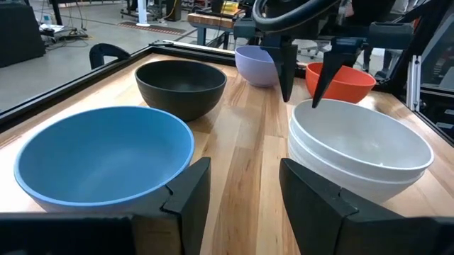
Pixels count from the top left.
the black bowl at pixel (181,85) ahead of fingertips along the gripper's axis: 34.6 cm.
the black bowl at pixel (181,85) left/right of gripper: Left.
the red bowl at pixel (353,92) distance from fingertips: 43.7 cm.
